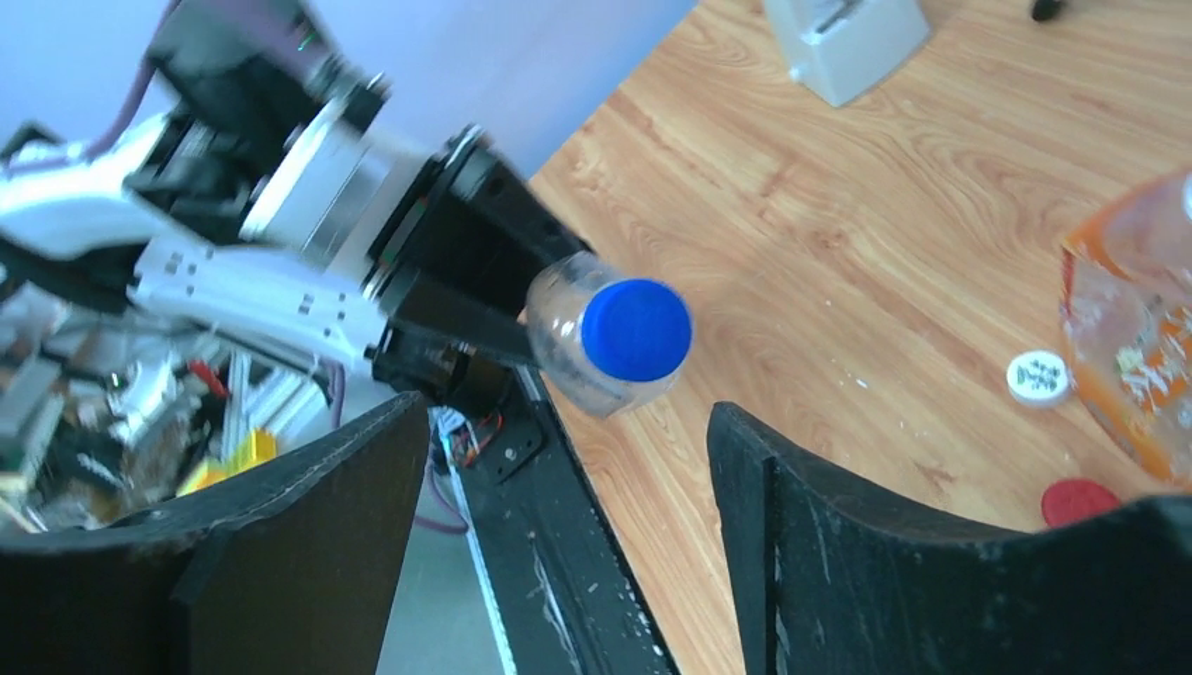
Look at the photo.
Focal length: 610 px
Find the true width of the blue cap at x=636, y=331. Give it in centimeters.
I'd estimate 3.1 centimeters.
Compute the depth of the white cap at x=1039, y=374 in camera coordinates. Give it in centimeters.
Around 32.9 centimeters.
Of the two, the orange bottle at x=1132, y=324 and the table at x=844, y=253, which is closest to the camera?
The orange bottle is the nearer one.
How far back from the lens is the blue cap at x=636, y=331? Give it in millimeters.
Its depth is about 167 millimeters.
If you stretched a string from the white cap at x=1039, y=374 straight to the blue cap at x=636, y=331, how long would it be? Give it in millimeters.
Estimated: 287 millimeters.
